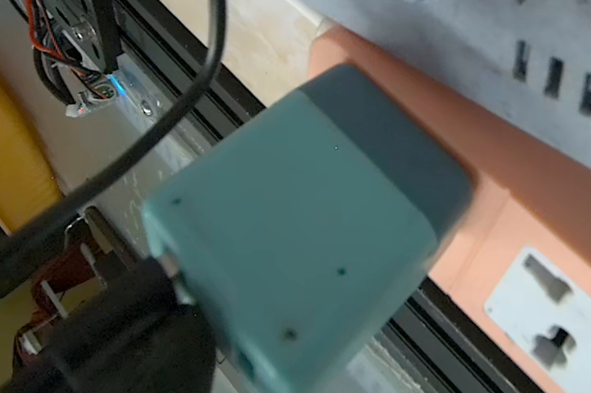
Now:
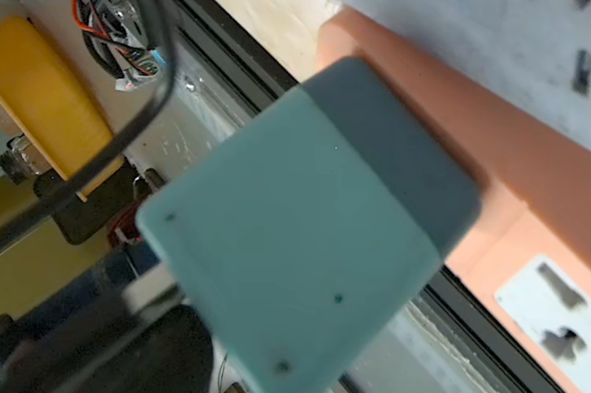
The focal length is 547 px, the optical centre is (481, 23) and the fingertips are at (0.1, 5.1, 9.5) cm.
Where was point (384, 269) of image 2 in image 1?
[384, 247]
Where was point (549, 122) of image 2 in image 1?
[494, 109]
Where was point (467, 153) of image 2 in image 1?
[454, 148]
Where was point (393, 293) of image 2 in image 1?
[394, 271]
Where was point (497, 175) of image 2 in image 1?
[482, 167]
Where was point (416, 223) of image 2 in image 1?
[413, 205]
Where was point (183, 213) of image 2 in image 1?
[189, 197]
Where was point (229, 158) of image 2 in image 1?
[232, 152]
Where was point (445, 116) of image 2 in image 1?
[429, 116]
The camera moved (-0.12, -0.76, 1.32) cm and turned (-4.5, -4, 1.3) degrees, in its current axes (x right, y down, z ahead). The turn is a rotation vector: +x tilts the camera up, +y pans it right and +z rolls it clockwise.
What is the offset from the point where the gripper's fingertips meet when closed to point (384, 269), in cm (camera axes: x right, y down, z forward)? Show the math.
Match in image 1: (384, 247)
Lens distortion: small
Corrected for the turn = (384, 247) rotated by (4.5, 4, -1.3) degrees = (430, 198)
Shift in y = 198 - 269 = -71 px
Pixels from centre = 198 - 23 = 175 px
Depth = (focal length * move down - pixels from centre * move ahead) / shift = (547 * (-0.76) - 175 * 1.32) / (-71) = (-415.72 - 231) / (-71) = -646.72 / (-71) = 9.1 cm
Right of the camera ≈ -1.6 cm
Down from the camera ≈ 3.8 cm
From the fingertips = (right, down, depth) - fingertips = (-1.6, 3.8, 9.1) - (0.1, 5.1, 9.5) = (-1.7, -1.3, -0.4) cm
Would closing now pinch that exact spot? maybe
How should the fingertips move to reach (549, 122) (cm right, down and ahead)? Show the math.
Match in image 1: (494, 109)
Lens distortion: small
Corrected for the turn = (494, 109) rotated by (4.5, 4, -1.3) degrees = (534, 65)
Shift in y = 65 - 122 = -57 px
Pixels from centre = 65 - 23 = 42 px
Depth = (focal length * move down - pixels from centre * move ahead) / shift = (547 * (-0.76) - 42 * 1.32) / (-57) = (-415.72 - 55.44) / (-57) = -471.16 / (-57) = 8.3 cm
Right of the camera = (x - centre x) * depth / focal length = (549 - 481) * 8.3 / 547 = 1.0 cm
Down from the camera = (y - centre y) * depth / focal length = (122 - 23) * 8.3 / 547 = 1.5 cm
From the fingertips = (right, down, depth) - fingertips = (1.0, 1.5, 8.3) - (0.1, 5.1, 9.5) = (0.9, -3.6, -1.2) cm
Would closing now pinch that exact spot? no
